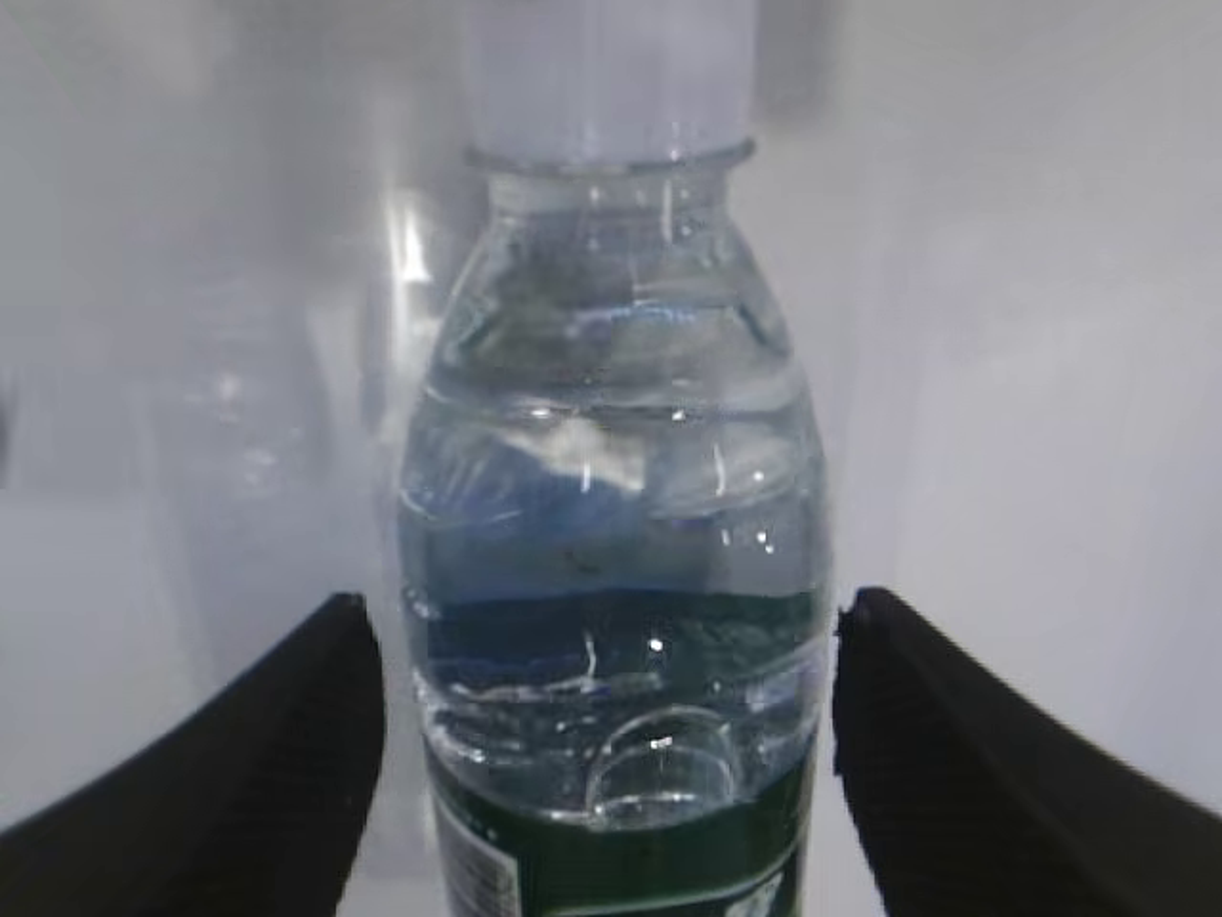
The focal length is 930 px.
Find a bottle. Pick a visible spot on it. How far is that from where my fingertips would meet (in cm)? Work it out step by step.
Where the fingertips would meet: at (606, 619), depth ≈ 12.1 cm
Bottle: at (663, 774), depth ≈ 12.4 cm
Ahead = object depth - fingertip depth = 12.4 - 12.1 = 0.3 cm
Right of the fingertips ≈ 0.7 cm
Down from the fingertips ≈ 2.1 cm
Straight-line distance = √(ahead² + right² + down²) = √(0.3² + 0.7² + 2.1²) = 2.2 cm
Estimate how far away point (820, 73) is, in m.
0.143
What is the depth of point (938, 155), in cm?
15.3
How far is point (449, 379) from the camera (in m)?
0.150
